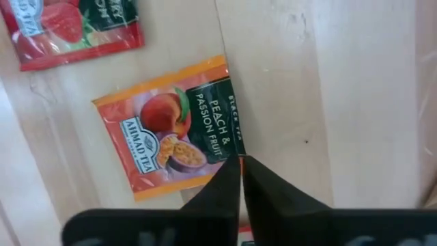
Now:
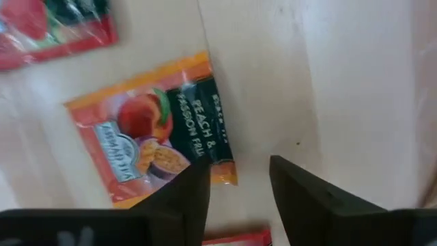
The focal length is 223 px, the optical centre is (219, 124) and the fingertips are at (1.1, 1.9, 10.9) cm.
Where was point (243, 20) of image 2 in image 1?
[258, 28]
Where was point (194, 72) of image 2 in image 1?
[213, 74]
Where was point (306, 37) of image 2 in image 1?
[316, 43]
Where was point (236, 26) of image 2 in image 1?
[252, 34]
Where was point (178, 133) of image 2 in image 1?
[196, 130]
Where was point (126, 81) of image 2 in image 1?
[150, 81]
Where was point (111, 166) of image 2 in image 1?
[134, 159]
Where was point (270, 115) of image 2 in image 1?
[281, 115]
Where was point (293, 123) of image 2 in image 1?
[302, 123]
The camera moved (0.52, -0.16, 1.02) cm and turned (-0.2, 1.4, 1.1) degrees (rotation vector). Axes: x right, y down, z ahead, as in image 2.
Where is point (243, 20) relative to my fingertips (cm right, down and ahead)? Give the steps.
Match in image 1: (258, 28)
Lens distortion: small
Without the rotation = (258, 28) rotated by (0.2, -1.4, -1.1) degrees = (251, 27)
Parallax in x = 251 - 243 = 8 px, too small to triangulate
Estimated depth ~ 10.1 cm
Right of the camera = (x - centre x) * depth / focal length = (243 - 219) * 10.1 / 223 = 1.1 cm
Down from the camera = (y - centre y) * depth / focal length = (20 - 124) * 10.1 / 223 = -4.7 cm
Offset = (right, down, depth) - fingertips = (1.1, -4.7, 10.1) - (1.1, 1.9, 10.9) = (0.0, -6.6, -0.8) cm
Between the fingers? no
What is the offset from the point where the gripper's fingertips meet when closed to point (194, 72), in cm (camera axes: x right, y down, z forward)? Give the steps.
Match in image 1: (213, 74)
Lens distortion: small, but the shift is too small to rely on once the turn is undone
Estimated depth ~ 10.7 cm
Right of the camera = (x - centre x) * depth / focal length = (194 - 219) * 10.7 / 223 = -1.2 cm
Down from the camera = (y - centre y) * depth / focal length = (72 - 124) * 10.7 / 223 = -2.5 cm
Offset = (right, down, depth) - fingertips = (-1.2, -2.5, 10.7) - (1.1, 1.9, 10.9) = (-2.3, -4.4, -0.2) cm
Between the fingers? no
